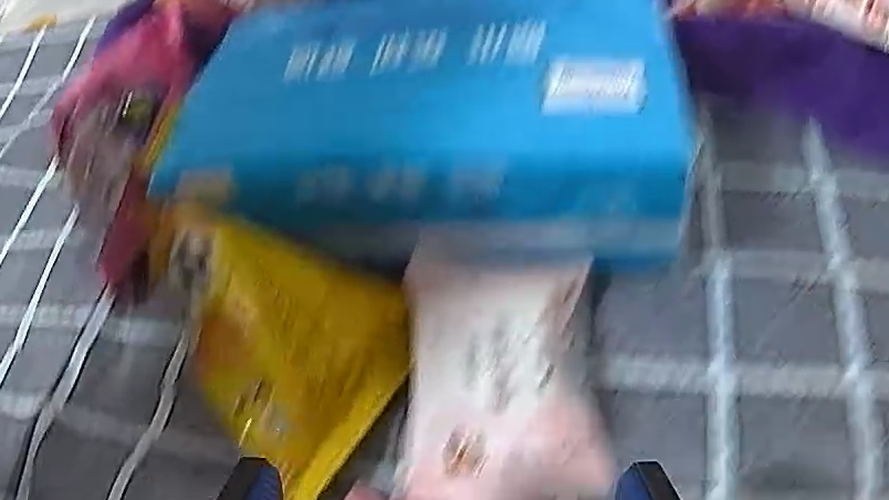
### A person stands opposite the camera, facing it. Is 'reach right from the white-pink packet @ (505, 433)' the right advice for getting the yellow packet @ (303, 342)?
yes

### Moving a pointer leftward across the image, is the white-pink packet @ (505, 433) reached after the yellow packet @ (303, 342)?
no

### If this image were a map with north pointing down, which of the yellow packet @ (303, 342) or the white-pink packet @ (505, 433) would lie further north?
the white-pink packet

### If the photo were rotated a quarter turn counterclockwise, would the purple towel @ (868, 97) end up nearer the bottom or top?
top

